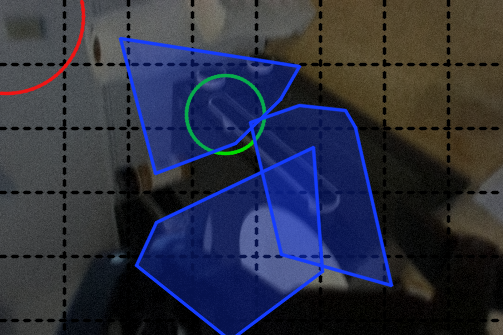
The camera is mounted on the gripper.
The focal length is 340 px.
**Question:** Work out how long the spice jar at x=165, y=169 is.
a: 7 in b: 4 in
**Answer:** b: 4 in

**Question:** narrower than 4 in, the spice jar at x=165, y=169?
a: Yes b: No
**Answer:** a: Yes

